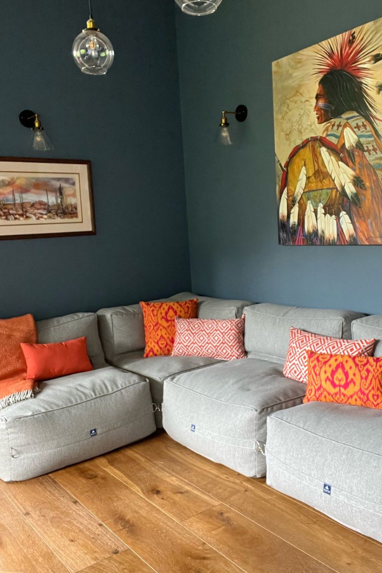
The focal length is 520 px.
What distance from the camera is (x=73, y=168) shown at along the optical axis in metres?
3.86

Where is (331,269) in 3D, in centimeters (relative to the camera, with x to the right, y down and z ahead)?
(89, -11, 333)

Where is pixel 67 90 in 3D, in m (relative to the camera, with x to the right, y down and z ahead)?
(-0.90, -1.42, 3.81)

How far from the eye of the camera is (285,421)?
240 cm

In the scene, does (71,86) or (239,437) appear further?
(71,86)

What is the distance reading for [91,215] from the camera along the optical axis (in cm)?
395

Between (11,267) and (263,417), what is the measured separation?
207 centimetres

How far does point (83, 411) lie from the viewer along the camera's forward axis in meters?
2.91

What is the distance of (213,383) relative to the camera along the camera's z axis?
293 centimetres

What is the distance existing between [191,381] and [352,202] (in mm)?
1416

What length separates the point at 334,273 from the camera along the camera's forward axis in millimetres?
3314

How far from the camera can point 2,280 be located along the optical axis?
3.62 meters

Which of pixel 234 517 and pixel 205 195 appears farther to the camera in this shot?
pixel 205 195

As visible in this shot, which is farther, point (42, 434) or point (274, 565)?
point (42, 434)

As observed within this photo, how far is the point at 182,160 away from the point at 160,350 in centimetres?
171

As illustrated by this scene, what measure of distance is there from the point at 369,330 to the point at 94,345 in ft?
6.10

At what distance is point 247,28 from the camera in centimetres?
366

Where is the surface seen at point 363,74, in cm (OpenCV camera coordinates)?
(97, -118, 294)

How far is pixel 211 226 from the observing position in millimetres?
4254

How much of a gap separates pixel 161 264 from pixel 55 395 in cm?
171

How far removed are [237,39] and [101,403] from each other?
2.69 meters

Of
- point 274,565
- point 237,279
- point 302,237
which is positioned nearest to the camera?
point 274,565

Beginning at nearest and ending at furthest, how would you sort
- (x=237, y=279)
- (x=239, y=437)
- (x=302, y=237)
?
(x=239, y=437) < (x=302, y=237) < (x=237, y=279)
